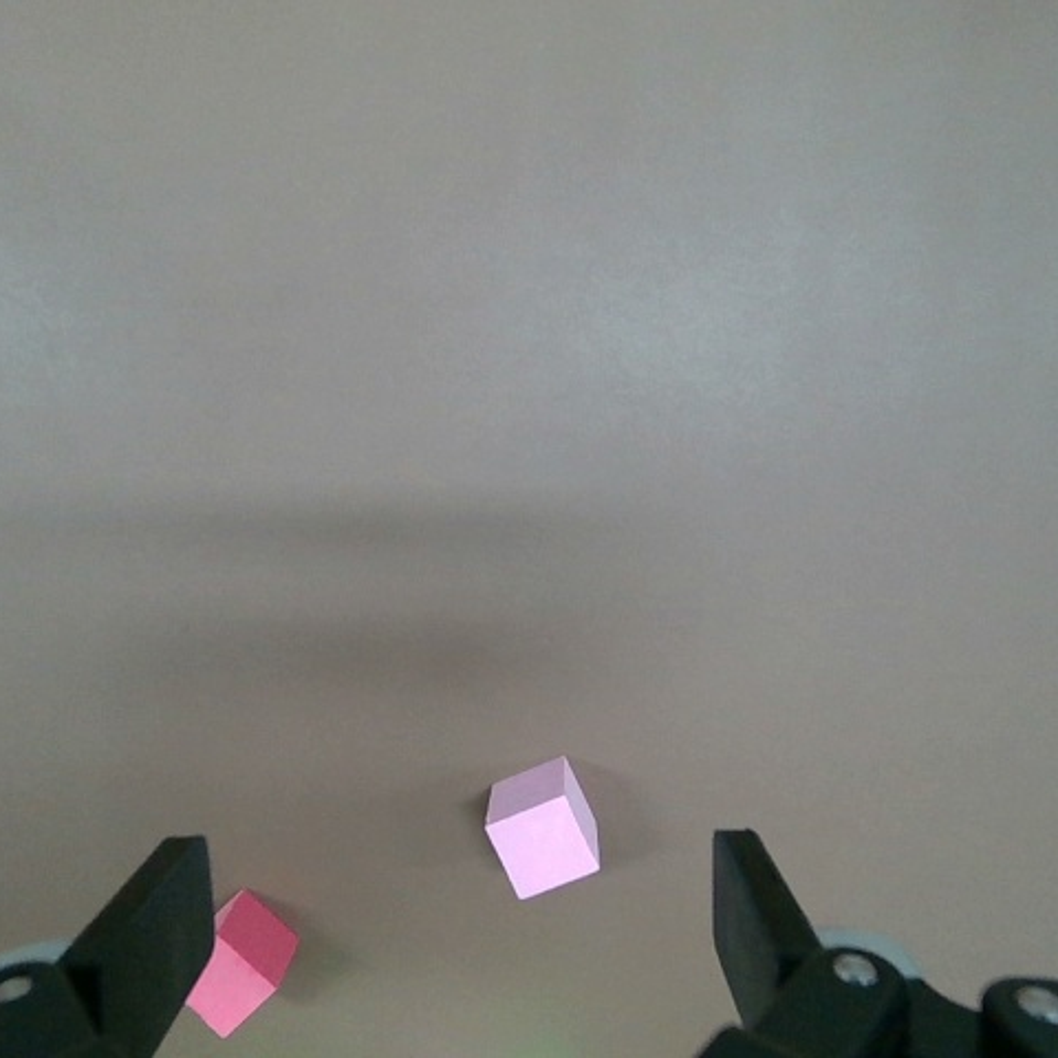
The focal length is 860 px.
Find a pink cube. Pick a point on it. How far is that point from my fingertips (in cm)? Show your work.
Where the fingertips would meet: at (465, 843), depth ~ 16.4 cm
Pink cube: at (543, 832), depth ~ 57.3 cm
Forward = object depth - fingertip depth = 57.3 - 16.4 = 40.9 cm
Right of the fingertips ~ 2.6 cm
Down from the fingertips ~ 14.2 cm
Distance = sqrt(forward**2 + right**2 + down**2) = sqrt(40.9**2 + 2.6**2 + 14.2**2) = 43.4 cm
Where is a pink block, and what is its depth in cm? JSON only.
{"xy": [254, 948], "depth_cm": 62.2}
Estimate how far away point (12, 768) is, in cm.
65.1
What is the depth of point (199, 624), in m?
0.626
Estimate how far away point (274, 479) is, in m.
0.607
